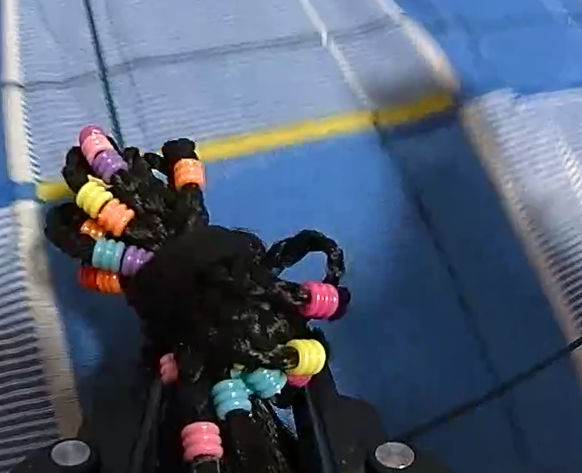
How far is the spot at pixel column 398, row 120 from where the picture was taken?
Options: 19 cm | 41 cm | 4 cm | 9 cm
19 cm
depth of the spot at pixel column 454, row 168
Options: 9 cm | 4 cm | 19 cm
19 cm
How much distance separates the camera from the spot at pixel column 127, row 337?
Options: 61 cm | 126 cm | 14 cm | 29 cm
14 cm
